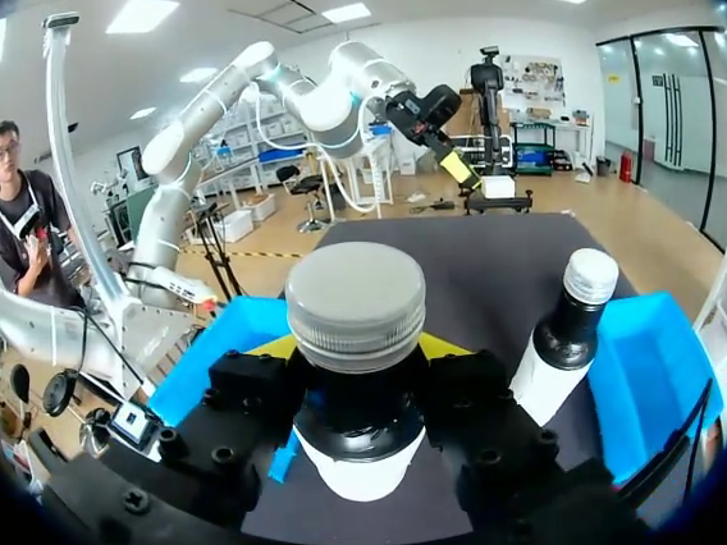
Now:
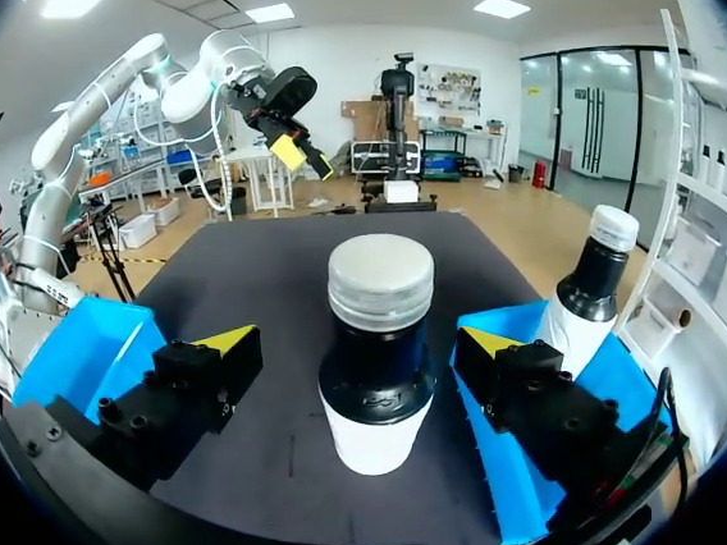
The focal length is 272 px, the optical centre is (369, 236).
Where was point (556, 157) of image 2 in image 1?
[640, 149]
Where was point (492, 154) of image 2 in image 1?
[580, 146]
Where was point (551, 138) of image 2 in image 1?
[634, 129]
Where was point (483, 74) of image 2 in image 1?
[563, 63]
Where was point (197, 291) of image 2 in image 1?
hidden
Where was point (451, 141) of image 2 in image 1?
[540, 133]
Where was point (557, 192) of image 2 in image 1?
[643, 186]
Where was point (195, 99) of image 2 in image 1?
[338, 110]
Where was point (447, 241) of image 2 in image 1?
[564, 241]
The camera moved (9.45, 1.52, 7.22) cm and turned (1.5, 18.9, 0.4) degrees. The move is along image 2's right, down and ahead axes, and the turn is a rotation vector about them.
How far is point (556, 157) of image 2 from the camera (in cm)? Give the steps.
Same point in image 1: (640, 149)
Lens distortion: too large to triangulate
Estimated depth ≈ 342.9 cm
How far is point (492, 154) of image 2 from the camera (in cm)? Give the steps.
Same point in image 1: (580, 146)
Lens distortion: too large to triangulate
Estimated depth ≈ 442.1 cm
